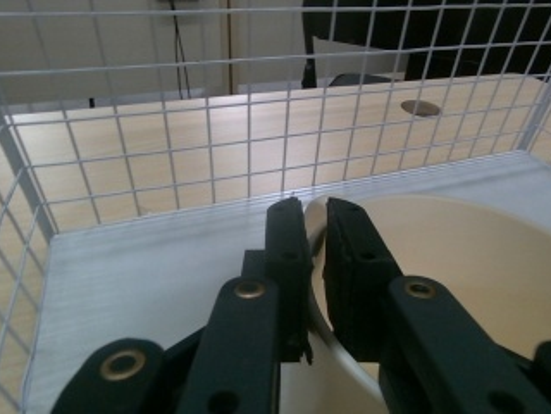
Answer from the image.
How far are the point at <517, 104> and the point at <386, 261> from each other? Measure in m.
0.492 m
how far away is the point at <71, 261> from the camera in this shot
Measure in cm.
21.4 cm
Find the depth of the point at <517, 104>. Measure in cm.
45.8 cm
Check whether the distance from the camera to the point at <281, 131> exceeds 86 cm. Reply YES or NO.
NO
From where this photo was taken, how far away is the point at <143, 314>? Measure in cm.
18.9 cm
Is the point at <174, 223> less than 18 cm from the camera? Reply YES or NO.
NO
